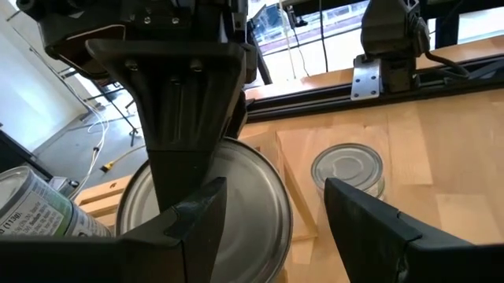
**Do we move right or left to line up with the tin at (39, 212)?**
Left.

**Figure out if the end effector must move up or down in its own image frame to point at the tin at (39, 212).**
Down.

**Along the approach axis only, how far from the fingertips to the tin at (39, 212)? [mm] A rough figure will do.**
7 mm.

